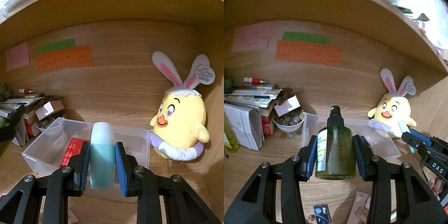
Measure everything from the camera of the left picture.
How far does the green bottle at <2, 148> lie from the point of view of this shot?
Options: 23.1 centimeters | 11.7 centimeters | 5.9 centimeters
11.7 centimeters
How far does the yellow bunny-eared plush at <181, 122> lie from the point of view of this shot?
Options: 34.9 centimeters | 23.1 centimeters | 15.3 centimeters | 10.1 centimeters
23.1 centimeters
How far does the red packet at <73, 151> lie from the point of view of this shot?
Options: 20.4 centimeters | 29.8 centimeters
29.8 centimeters
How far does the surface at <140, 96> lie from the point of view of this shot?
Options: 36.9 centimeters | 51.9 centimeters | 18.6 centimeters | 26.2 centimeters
36.9 centimeters
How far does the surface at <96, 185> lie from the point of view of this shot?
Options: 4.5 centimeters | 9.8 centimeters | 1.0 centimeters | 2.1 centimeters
9.8 centimeters
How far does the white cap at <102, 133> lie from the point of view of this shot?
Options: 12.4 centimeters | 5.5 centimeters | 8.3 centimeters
12.4 centimeters
